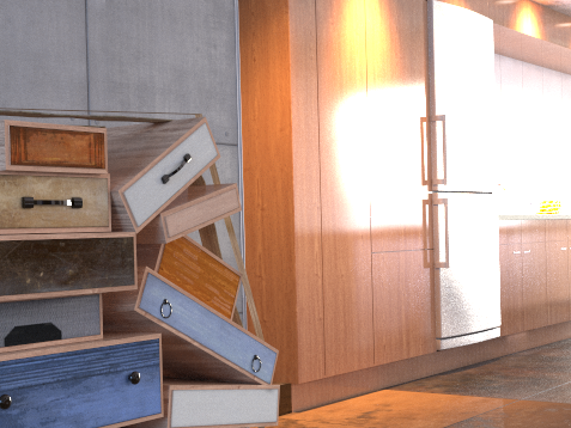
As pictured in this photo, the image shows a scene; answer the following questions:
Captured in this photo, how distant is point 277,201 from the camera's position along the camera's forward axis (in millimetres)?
5655

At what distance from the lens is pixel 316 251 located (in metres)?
5.76

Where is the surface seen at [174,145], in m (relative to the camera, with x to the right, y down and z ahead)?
(-0.30, -0.19, 2.87)

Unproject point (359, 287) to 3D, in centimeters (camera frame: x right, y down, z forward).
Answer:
(43, 43, 613)

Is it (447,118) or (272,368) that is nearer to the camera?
(272,368)

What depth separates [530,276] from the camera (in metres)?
8.24

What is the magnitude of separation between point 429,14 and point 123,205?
461 cm

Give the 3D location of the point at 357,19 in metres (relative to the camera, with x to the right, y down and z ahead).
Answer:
(0.41, -1.13, 6.19)

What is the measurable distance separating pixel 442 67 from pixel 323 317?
208 cm

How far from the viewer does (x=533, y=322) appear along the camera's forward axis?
8.26 metres

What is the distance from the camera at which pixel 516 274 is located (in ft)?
26.3

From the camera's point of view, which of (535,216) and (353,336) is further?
(535,216)

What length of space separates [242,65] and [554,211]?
479 centimetres

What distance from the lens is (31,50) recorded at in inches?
137

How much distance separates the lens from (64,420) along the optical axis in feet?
8.38

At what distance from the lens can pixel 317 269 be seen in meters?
5.77

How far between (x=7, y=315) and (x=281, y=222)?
3.23 meters

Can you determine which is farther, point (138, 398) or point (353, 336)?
point (353, 336)

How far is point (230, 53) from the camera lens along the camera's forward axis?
173 inches

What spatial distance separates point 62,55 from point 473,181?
4.21 metres

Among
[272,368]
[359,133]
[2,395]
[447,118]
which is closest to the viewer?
[2,395]

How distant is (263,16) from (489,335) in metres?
3.00

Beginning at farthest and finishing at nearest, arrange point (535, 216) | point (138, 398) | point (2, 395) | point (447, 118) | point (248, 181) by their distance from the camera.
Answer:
point (535, 216) > point (447, 118) > point (248, 181) > point (138, 398) > point (2, 395)
